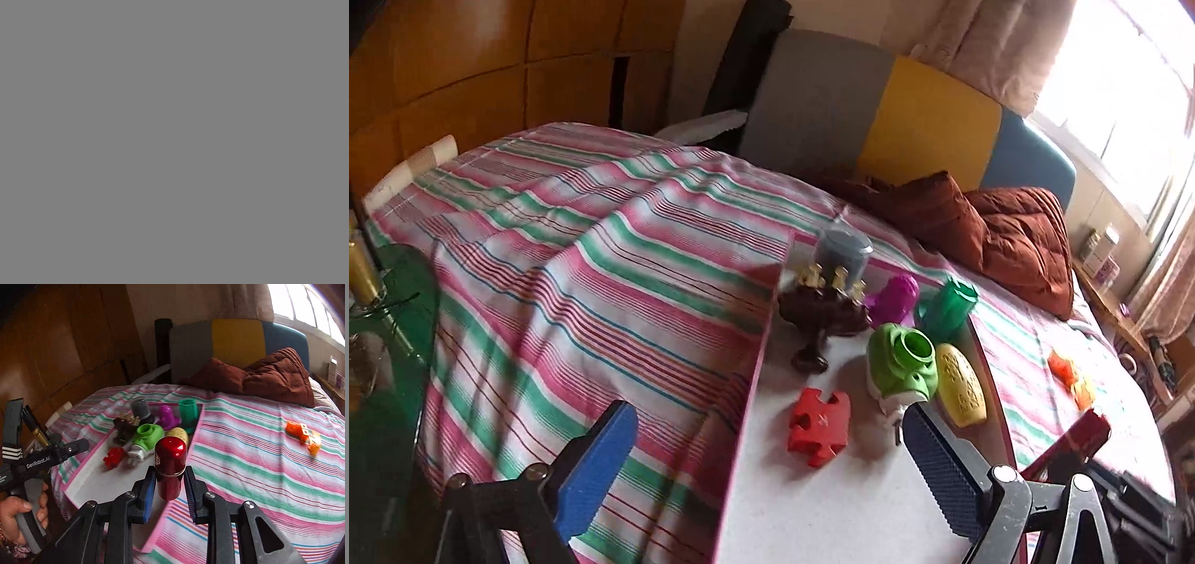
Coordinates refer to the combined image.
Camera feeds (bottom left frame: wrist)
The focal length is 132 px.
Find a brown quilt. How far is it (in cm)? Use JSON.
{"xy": [269, 376], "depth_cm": 29.5}
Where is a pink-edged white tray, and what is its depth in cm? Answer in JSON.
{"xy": [86, 478], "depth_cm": 21.9}
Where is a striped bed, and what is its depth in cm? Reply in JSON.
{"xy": [258, 456], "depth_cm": 18.9}
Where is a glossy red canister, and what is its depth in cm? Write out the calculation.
Position in the image: (170, 467)
Opposite edges: (155, 468), (184, 469)
Apparent span = sqrt((184 - 155)^2 + (469 - 468)^2) = 29 px
Actual span ≈ 2.4 cm
Distance from the camera = focal length * actual span / apparent span = 132 * 2.4 / 29 = 10.9 cm
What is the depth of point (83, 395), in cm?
87.4
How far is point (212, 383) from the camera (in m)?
0.389
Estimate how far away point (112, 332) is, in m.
0.904
